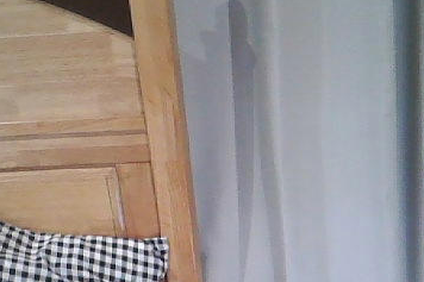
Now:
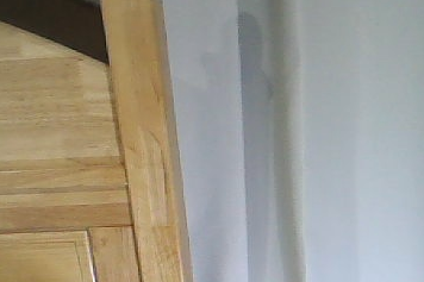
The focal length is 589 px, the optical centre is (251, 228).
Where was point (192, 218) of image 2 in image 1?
[194, 161]
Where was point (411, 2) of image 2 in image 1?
out of view
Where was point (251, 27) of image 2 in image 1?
[239, 11]
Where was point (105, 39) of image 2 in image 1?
[131, 18]
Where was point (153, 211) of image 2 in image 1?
[165, 150]
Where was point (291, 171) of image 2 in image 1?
[270, 121]
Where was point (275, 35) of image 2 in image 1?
[257, 16]
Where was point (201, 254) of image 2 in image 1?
[201, 190]
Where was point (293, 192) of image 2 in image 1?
[272, 137]
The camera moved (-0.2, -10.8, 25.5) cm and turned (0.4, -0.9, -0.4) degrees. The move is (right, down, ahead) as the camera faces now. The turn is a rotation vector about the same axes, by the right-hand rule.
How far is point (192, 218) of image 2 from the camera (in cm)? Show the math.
Same point in image 1: (194, 161)
Lens distortion: small
Corrected for the turn = (194, 161) rotated by (-0.4, 0.9, 0.4) degrees = (204, 165)
Shift in y = 165 − 218 = -53 px
Pixels from centre = 165 − 228 = -63 px
Depth = (focal length × move down − pixels from centre × move ahead) ÷ shift = (589 × (-10.8) − (-63) × 25.5) ÷ (-53) = (-6361.2 − (-1606.5)) ÷ (-53) = -4754.7 ÷ (-53) = 89.7 cm
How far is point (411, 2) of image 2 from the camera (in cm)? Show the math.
Same point in image 1: out of view, so can't triangulate
Depth ≈ 79.6 cm
